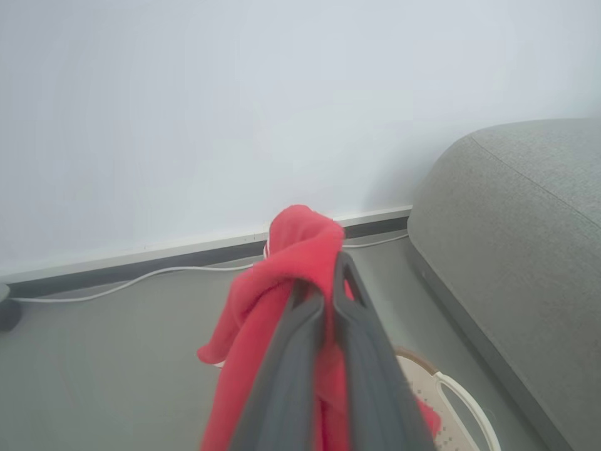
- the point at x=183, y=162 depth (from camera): 21.1 in
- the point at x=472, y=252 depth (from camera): 17.4 in
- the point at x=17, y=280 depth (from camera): 23.0 in
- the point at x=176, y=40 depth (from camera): 16.5 in
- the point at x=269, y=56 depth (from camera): 18.0 in
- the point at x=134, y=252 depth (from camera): 24.7 in
